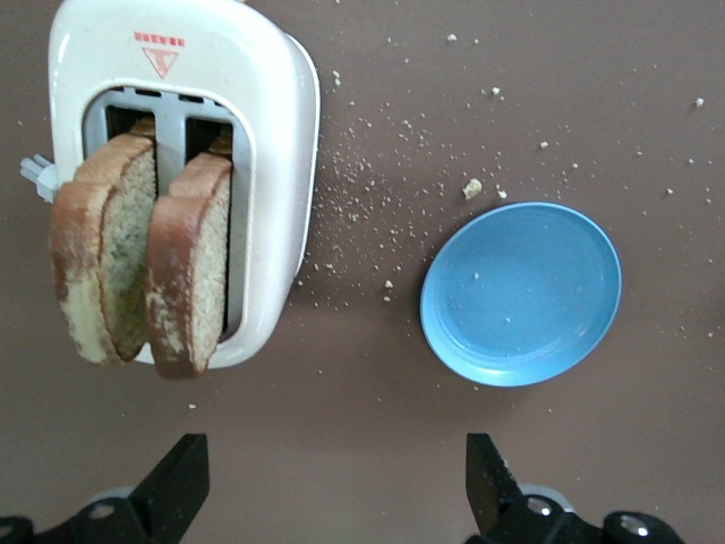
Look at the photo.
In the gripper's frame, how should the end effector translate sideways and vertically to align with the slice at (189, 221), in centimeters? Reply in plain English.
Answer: Move 6.5 centimeters to the left and 8.4 centimeters up.
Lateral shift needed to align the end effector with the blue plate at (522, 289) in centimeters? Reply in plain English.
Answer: Around 16.8 centimeters to the right.
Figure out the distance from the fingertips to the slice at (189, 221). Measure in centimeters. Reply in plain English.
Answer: 11.0 centimeters away.
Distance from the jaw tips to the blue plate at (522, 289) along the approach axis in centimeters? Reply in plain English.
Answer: 28.3 centimeters or so.
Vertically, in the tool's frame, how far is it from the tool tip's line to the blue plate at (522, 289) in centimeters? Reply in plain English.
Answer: Target offset 2.5 centimeters up.
